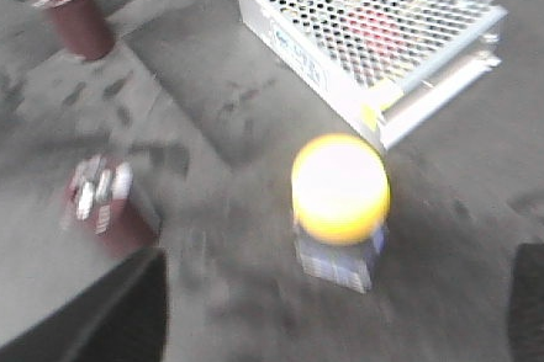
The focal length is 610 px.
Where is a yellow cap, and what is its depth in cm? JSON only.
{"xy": [338, 177], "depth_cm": 24.5}
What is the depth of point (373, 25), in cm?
33.4
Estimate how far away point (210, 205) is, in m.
0.32
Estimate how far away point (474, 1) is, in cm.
33.8
